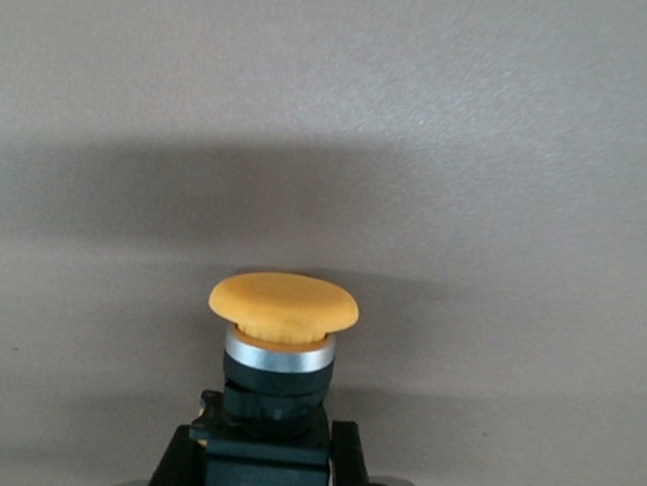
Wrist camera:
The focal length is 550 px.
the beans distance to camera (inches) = Not visible
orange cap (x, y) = 282,305
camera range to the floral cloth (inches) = No floral cloth visible
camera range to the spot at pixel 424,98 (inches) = 6.4
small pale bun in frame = No
